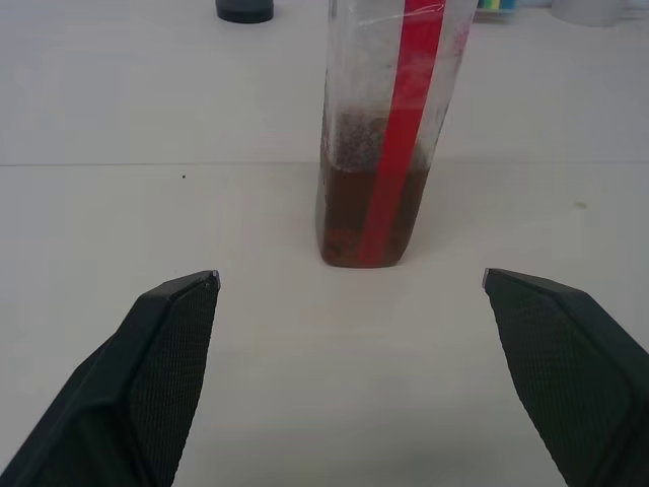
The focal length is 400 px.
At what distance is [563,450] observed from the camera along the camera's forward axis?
71mm

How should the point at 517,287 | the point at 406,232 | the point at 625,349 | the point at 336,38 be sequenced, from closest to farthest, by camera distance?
the point at 625,349 < the point at 517,287 < the point at 336,38 < the point at 406,232

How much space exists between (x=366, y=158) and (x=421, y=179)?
1.01 inches

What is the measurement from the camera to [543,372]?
0.252 ft

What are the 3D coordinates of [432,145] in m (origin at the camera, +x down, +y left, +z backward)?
(-0.039, -0.041, -0.156)

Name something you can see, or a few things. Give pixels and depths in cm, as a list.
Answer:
- reddish-brown drink [351,212]: 17.3 cm

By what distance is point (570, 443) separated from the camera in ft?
0.226

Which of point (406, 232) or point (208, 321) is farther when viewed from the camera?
point (406, 232)

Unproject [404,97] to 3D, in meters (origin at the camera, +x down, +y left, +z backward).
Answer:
(-0.052, -0.027, -0.140)

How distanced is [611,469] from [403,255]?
14.6 centimetres

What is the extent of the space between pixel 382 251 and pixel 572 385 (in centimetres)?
12.2

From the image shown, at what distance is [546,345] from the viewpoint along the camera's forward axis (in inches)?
3.00

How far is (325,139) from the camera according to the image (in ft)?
0.529

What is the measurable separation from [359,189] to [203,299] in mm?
93

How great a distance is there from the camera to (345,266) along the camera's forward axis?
19.5 centimetres

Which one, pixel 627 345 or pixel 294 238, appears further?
pixel 294 238

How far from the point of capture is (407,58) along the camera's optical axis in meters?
0.131

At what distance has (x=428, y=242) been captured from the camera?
0.209 meters
